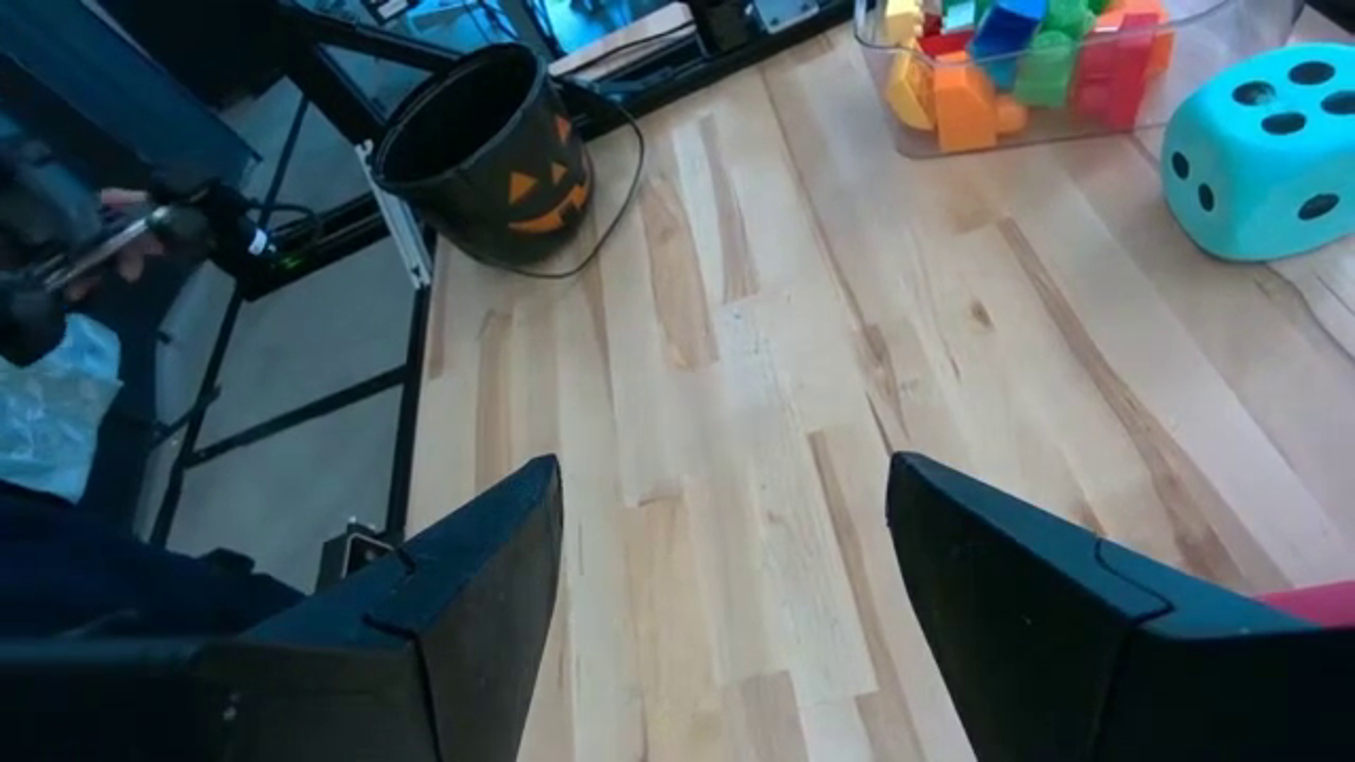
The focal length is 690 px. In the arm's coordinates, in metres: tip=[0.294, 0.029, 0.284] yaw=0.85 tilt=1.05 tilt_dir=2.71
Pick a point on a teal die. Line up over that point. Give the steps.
Teal die: pixel (1258, 144)
Going straight down, the gripper lands at: (969, 740)
Offset right in the picture ≈ 0.201 m
Offset up in the picture ≈ 0.241 m
Picture right, in the arm's axes = (cos(yaw), sin(yaw)) = (cos(0.85), sin(0.85)) = (0.660, 0.751)
Picture up, in the arm's axes = (-sin(yaw), cos(yaw)) = (-0.751, 0.660)
Move = offset right · picture right + offset up · picture up = 0.201 · (0.660, 0.751) + 0.241 · (-0.751, 0.660) = (-0.048, 0.310) m
Target = tip + move = (0.294, 0.029) + (-0.048, 0.310) = (0.246, 0.339) m
Distance to move = √((-0.048)² + 0.310²) = 0.314 m
Lined up to begin with (within 0.02 m)? 0.314 ≥ 0.02, so no
